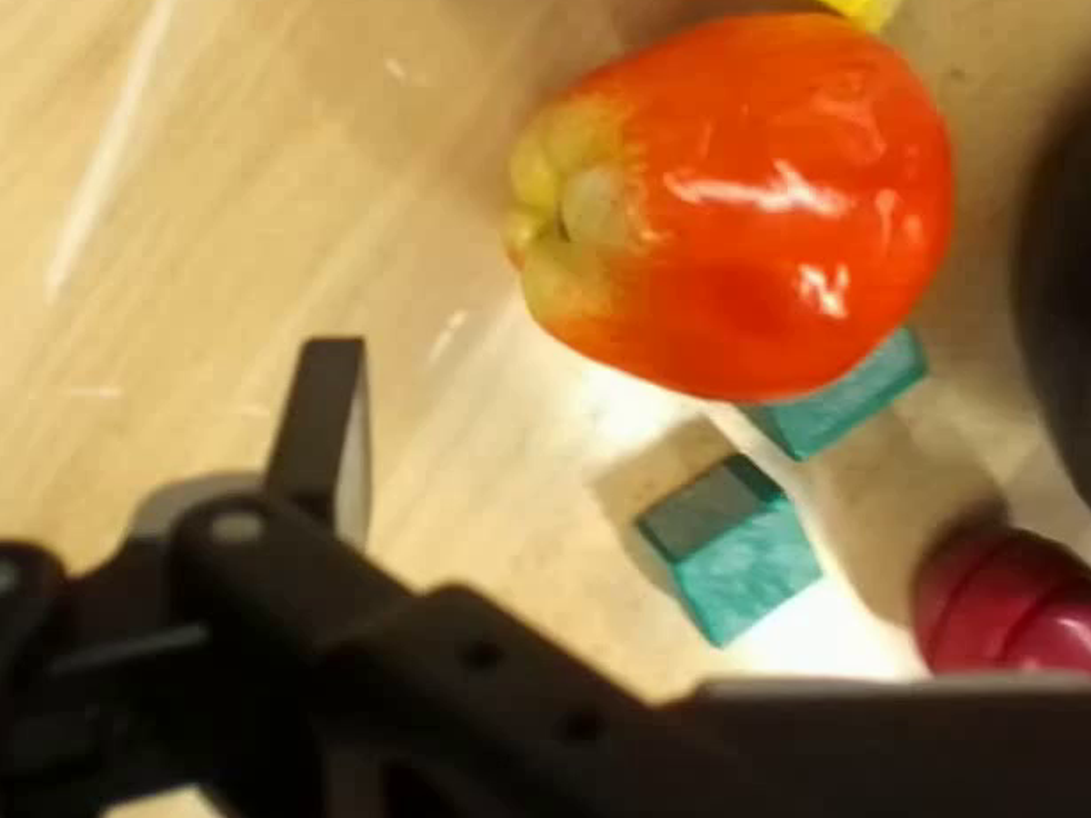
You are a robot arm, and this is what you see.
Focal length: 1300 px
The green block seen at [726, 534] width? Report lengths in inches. Looks like 1.3 inches.
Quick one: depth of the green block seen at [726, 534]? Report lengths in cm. The green block seen at [726, 534] sits about 31.5 centimeters away.
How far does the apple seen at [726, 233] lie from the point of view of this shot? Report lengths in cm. The camera is 21.2 centimeters from the apple seen at [726, 233].
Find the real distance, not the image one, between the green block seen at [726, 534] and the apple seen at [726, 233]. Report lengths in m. 0.123 meters or so.
